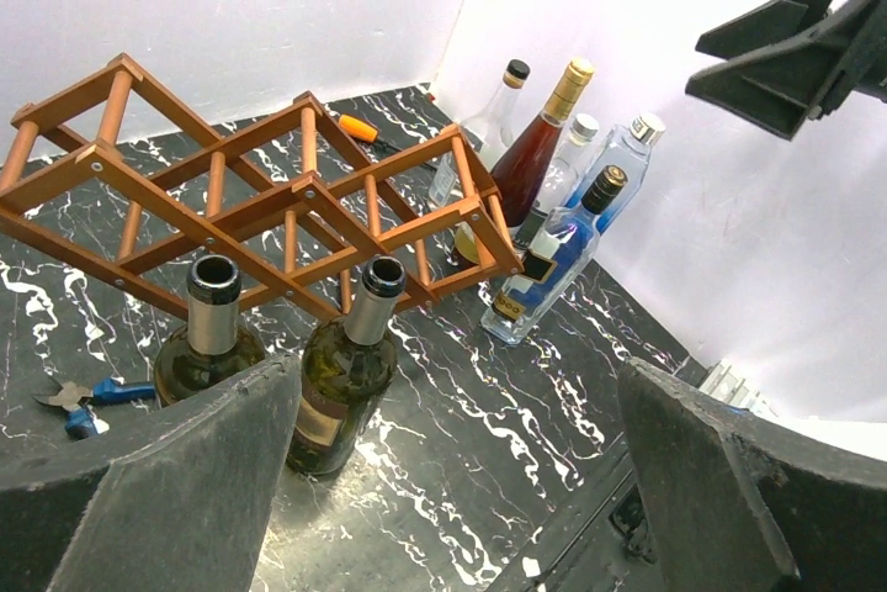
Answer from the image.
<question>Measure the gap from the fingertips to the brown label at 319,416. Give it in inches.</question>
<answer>12.3 inches</answer>
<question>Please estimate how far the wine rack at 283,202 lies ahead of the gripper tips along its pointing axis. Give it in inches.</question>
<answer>11.0 inches</answer>
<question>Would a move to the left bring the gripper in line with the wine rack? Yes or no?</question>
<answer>yes</answer>
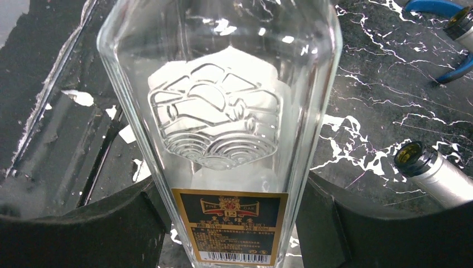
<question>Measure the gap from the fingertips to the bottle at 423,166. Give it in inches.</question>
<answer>5.4 inches</answer>
